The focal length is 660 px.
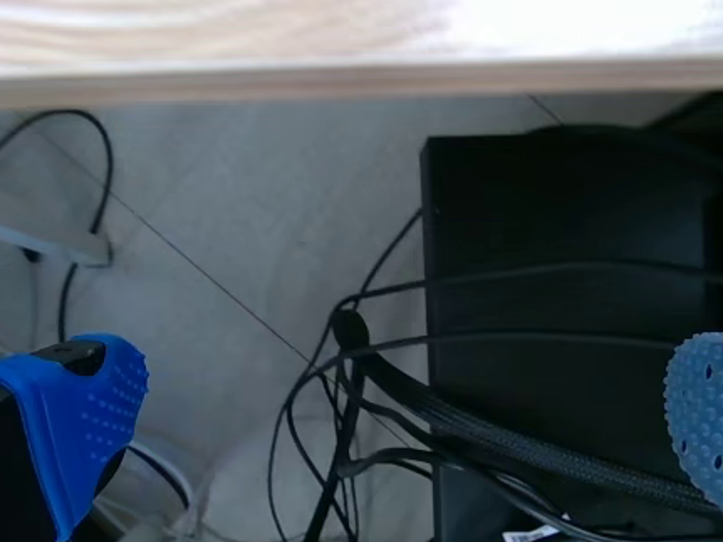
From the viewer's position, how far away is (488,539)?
34.6 cm

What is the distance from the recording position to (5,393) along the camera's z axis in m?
0.081

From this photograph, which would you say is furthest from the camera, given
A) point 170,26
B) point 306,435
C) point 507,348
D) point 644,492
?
point 306,435

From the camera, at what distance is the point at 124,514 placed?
796 mm

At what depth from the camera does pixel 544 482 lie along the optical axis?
13.53 inches

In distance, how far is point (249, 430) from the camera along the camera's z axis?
0.827 metres

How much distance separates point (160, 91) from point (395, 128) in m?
0.756

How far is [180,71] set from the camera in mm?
126

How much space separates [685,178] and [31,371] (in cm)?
36.3

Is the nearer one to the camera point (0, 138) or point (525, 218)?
point (525, 218)

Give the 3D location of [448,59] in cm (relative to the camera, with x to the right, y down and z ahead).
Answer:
(1.6, -4.0, 12.9)

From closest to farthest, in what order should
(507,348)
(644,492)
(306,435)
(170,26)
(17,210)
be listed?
1. (170,26)
2. (644,492)
3. (507,348)
4. (17,210)
5. (306,435)

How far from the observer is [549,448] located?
0.324 meters

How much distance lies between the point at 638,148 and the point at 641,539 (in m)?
0.205

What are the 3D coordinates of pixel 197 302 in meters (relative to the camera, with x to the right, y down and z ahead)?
(-0.209, 0.042, 0.838)

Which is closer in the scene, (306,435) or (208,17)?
(208,17)

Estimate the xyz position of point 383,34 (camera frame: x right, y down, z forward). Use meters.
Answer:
(0.004, -0.044, 0.128)

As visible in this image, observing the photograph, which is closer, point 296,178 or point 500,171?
point 500,171

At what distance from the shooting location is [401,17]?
12.8cm

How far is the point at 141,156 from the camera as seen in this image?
33.53 inches

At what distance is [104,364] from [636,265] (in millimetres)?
321

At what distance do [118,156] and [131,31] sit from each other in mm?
779

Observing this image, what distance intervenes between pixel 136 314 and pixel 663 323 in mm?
655
